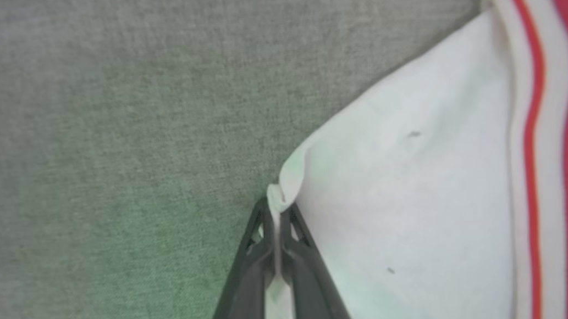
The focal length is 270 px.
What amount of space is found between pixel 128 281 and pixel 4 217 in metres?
0.054

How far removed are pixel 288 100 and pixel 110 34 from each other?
0.066 m

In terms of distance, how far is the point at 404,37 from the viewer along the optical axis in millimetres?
102

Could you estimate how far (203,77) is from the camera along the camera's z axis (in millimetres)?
95

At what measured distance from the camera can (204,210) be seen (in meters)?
0.102

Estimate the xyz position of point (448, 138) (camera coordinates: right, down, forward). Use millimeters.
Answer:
(66, -9, 109)

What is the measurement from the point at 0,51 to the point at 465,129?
0.581 feet

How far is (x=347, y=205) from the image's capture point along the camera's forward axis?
10.2 cm

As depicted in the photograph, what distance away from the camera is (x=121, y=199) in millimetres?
99

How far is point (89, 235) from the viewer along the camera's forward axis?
10.0cm

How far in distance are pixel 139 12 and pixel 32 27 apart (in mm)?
39

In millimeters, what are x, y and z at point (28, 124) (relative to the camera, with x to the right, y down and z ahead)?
(-93, -13, 93)

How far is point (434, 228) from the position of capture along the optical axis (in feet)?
0.377

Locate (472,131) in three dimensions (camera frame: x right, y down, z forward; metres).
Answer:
(0.076, -0.011, 0.110)

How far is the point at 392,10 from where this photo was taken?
3.86 inches

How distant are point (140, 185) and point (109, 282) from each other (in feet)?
0.144

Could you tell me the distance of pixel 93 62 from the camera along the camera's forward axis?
0.301 feet
